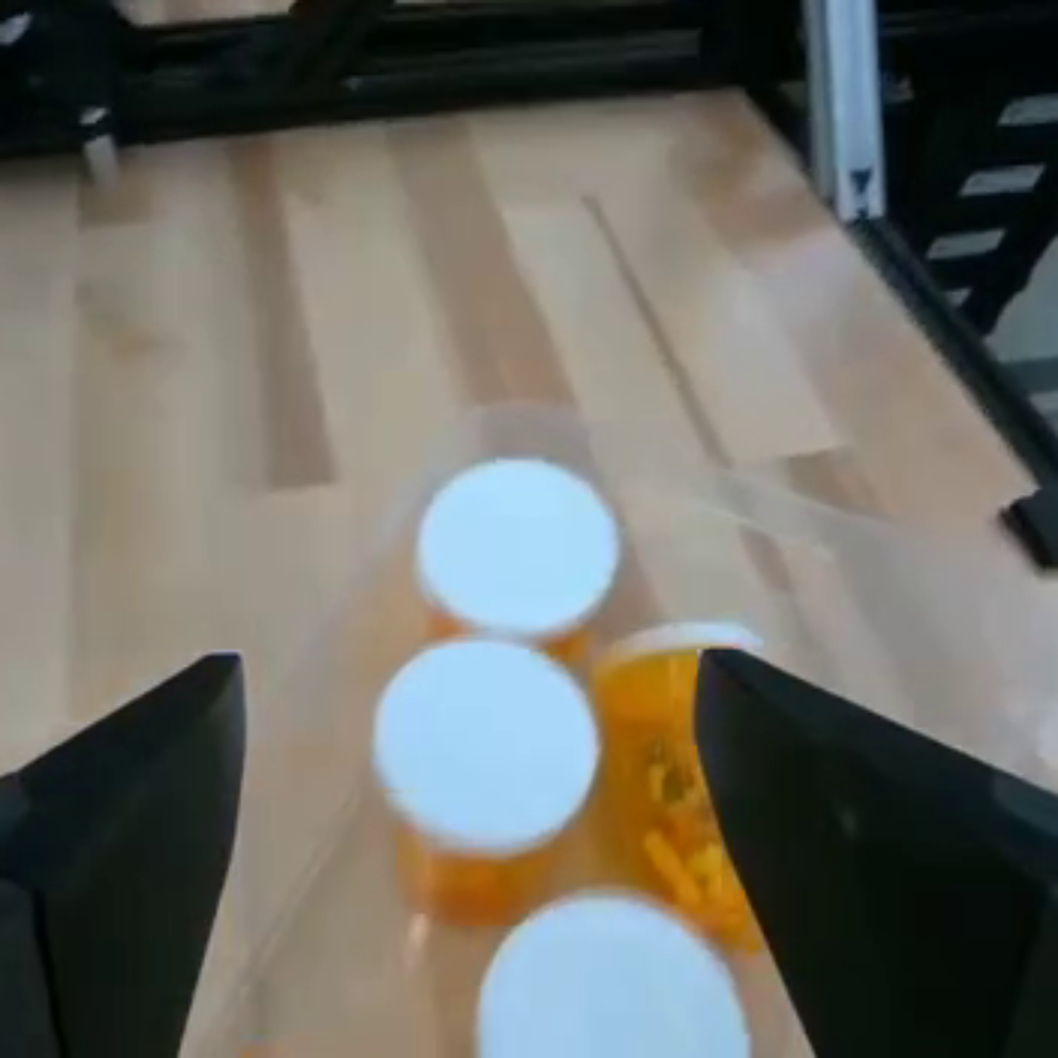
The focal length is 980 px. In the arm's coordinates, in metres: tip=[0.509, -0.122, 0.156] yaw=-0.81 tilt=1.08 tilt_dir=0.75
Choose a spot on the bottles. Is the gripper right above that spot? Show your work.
Bottles: at (482, 740)
Going straight down, the gripper lands at: (434, 1053)
Offset right in the picture ≈ 0.008 m
Offset up in the picture ≈ 0.038 m
Picture right, in the arm's axes = (cos(yaw), sin(yaw)) = (cos(-0.81), sin(-0.81)) = (0.689, -0.724)
Picture up, in the arm's axes = (-sin(yaw), cos(yaw)) = (0.724, 0.689)
Move = offset right × picture right + offset up × picture up = 0.008 × (0.689, -0.724) + 0.038 × (0.724, 0.689) = (0.033, 0.020) m
Target = tip + move = (0.509, -0.122) + (0.033, 0.020) = (0.542, -0.102) m
Distance to move = √(0.033² + 0.020²) = 0.039 m
Lined up (within 0.02 m)? 0.039 ≥ 0.02, so no
